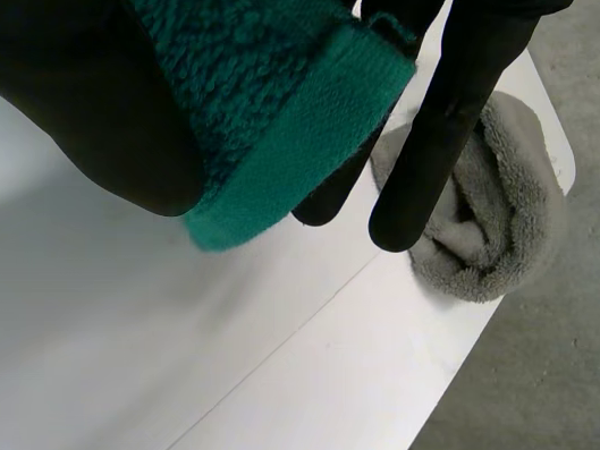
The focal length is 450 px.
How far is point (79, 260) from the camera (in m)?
0.22
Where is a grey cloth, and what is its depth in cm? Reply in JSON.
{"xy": [497, 223], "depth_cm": 33.8}
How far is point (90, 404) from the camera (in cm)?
20.9
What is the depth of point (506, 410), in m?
0.97
